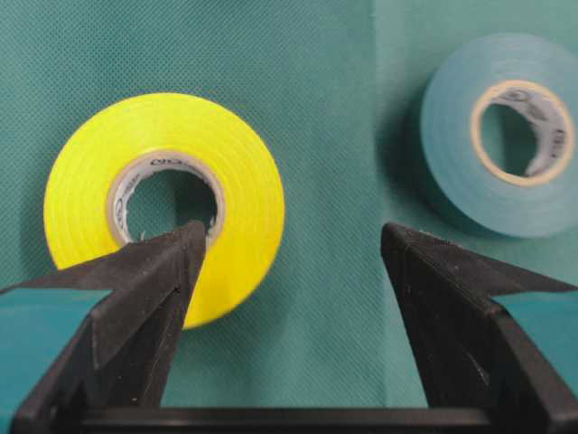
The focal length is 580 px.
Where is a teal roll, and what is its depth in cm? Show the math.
Pixel: (520, 71)
Edge pixels: (498, 33), (498, 232)
Apparent size = 232 - 33 = 199 px
Real size ≈ 6.9 cm
Distance from the camera = focal length × real size / apparent size = 580 × 6.9 / 199 = 20.1 cm
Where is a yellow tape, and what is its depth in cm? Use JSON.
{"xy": [151, 130], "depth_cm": 18.1}
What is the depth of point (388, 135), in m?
0.21
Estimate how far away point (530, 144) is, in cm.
21.2
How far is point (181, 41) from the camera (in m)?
0.20
